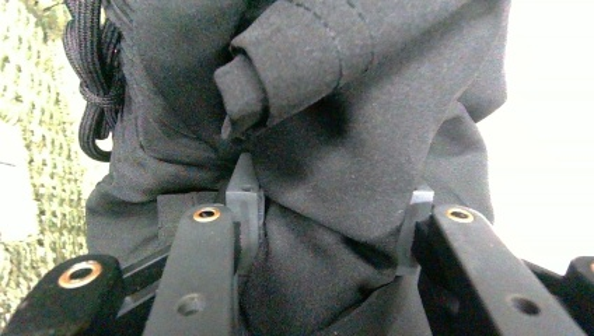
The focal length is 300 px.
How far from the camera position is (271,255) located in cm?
8.7

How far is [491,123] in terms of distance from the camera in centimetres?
31.7

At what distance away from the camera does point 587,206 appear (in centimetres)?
30.9

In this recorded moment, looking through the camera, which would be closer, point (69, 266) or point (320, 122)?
point (69, 266)

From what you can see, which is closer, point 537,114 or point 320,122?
point 320,122

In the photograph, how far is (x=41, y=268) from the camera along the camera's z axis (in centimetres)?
19.1

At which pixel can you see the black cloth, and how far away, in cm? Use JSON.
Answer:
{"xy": [329, 140], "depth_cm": 8.0}

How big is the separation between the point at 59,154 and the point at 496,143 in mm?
407

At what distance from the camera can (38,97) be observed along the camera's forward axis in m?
0.241

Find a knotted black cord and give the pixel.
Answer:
[94,91]

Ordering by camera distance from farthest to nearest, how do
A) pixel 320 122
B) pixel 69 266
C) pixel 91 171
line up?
pixel 91 171
pixel 320 122
pixel 69 266

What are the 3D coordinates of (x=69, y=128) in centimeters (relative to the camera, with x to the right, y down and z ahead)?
(-20.1, -3.5, 26.8)

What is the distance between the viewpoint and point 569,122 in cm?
33.2

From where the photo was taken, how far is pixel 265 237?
9.0 cm

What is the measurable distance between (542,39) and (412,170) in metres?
0.412

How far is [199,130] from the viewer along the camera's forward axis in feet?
0.291

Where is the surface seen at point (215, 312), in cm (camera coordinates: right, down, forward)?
(-1.3, 2.3, 4.8)

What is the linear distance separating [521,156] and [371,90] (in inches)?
12.81

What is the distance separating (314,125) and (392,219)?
0.032 m
